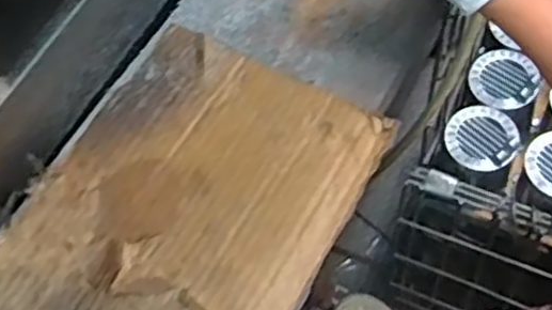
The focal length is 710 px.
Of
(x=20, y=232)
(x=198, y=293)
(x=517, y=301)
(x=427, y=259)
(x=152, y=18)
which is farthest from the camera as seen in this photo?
(x=427, y=259)

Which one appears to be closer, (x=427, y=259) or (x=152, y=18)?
(x=152, y=18)

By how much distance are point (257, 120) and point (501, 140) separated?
380 millimetres

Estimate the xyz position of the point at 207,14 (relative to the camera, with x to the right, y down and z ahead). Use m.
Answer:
(-0.056, -0.117, 0.600)

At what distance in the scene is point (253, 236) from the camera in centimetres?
49.7

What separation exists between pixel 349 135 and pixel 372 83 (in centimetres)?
4.9

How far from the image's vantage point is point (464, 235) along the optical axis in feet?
2.929

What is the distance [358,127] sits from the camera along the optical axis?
51.7 centimetres

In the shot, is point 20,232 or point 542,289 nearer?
point 20,232

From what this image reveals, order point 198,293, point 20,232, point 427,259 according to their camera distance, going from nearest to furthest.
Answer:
point 198,293 → point 20,232 → point 427,259

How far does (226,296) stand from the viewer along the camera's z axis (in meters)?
0.482

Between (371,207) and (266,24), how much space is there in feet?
2.566

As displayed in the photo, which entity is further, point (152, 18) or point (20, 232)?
point (152, 18)

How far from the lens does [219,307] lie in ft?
1.574

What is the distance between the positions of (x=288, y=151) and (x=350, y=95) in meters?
0.066

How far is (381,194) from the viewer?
1.323m

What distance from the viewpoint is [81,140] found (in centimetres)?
56.0

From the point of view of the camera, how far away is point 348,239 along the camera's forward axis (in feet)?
4.241

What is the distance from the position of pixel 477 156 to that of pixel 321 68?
324 millimetres

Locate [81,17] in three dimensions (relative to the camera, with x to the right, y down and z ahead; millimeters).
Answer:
(-152, -109, 587)

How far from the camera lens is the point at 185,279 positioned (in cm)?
49.6

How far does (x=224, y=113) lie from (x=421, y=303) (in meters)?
0.636

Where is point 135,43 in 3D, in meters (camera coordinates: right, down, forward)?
(-0.117, -0.095, 0.621)
